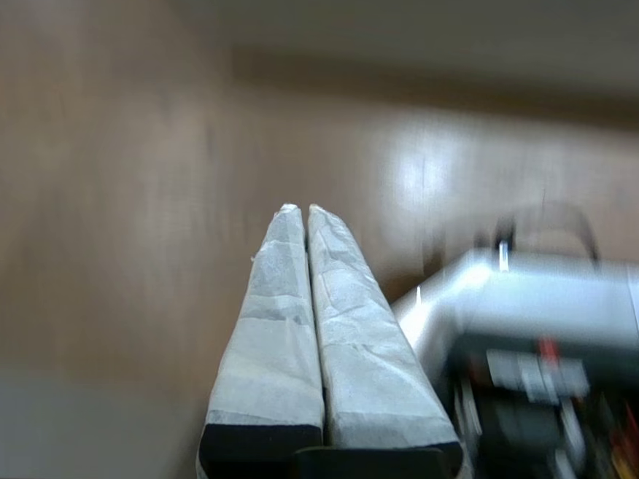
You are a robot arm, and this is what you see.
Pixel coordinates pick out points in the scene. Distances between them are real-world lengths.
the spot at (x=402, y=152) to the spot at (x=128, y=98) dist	21.9 in
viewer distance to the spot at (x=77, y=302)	37.5 in
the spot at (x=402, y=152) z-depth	37.4 in
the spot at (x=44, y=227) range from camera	37.0 in
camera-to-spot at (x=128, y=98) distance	36.7 in
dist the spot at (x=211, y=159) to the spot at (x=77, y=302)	16.3 in
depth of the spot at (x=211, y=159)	37.2 in
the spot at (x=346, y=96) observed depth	37.2 in
